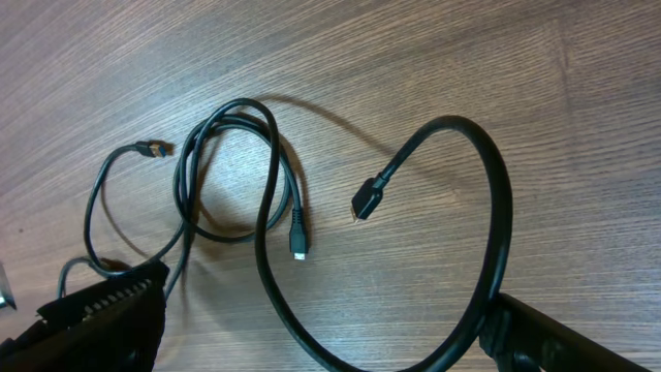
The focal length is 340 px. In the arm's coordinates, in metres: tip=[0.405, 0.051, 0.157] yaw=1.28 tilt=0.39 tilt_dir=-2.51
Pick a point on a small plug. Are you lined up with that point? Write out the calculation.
Small plug: pixel (150, 148)
Going straight down, the gripper lands at: (398, 191)
Error right in the picture ~ -0.235 m
Error up in the picture ~ 0.025 m
Picture right, in the arm's axes = (cos(yaw), sin(yaw)) = (cos(1.28), sin(1.28)) = (0.287, 0.958)
Picture up, in the arm's axes = (-sin(yaw), cos(yaw)) = (-0.958, 0.287)
Move = error right * picture right + error up * picture up = -0.235 * (0.287, 0.958) + 0.025 * (-0.958, 0.287) = (-0.091, -0.218) m
Target = tip + move = (0.405, 0.051) + (-0.091, -0.218) = (0.314, -0.167) m
Length of the move = sqrt((-0.091)**2 + (-0.218)**2) = 0.236 m
Lined up (within 0.02 m)? 0.236 >= 0.02, so no
